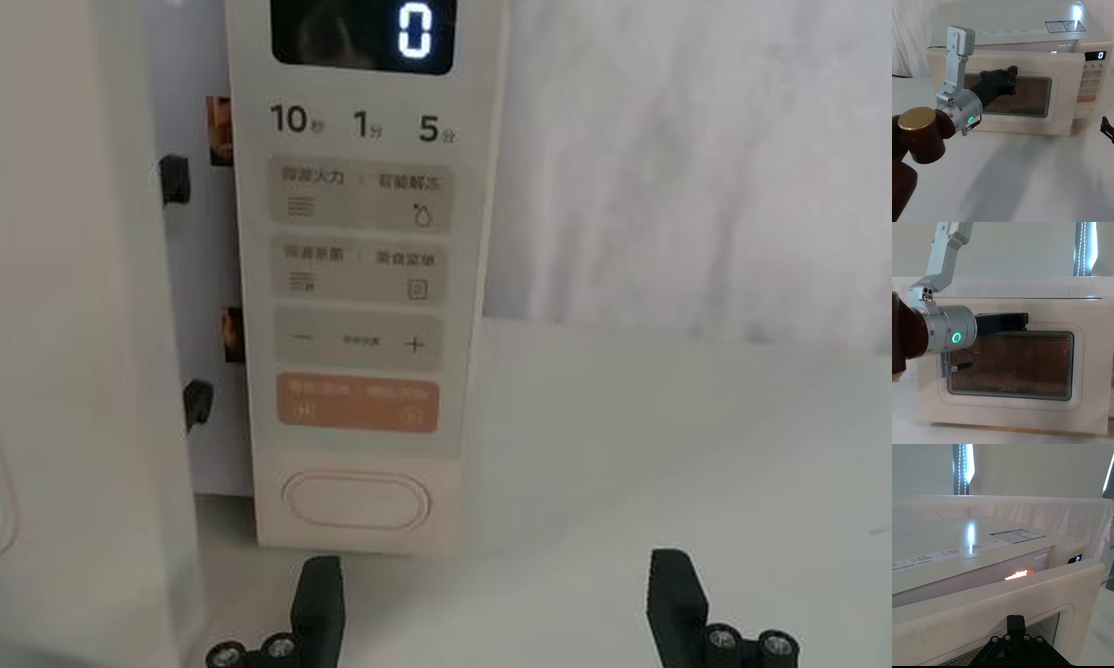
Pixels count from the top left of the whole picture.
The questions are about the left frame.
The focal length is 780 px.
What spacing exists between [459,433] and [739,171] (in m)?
0.366

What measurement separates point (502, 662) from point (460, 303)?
0.502 feet

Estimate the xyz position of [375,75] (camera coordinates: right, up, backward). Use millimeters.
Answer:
(-23, 85, -251)

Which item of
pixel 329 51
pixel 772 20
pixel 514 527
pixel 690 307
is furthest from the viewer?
pixel 690 307

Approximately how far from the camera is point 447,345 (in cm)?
30.2

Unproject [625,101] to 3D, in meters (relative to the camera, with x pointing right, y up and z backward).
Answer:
(0.131, 0.170, -0.556)

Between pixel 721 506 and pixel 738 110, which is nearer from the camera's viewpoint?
pixel 721 506

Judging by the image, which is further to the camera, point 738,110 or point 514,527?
point 738,110

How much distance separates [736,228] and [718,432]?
19.4cm

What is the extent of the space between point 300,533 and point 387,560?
0.142 ft

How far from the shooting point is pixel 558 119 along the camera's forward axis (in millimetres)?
567

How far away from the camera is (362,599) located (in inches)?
13.60

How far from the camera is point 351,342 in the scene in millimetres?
302

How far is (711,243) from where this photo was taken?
0.600m

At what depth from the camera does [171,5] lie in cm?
24.5

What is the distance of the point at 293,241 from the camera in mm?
282

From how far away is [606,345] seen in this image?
55.5cm
